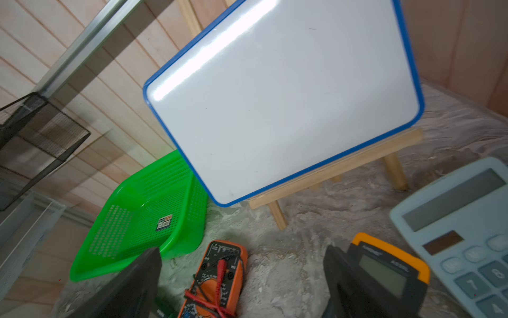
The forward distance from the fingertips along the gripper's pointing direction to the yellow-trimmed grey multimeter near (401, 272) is 56 mm.
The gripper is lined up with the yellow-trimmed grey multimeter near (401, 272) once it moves 166 mm right and 98 mm down.
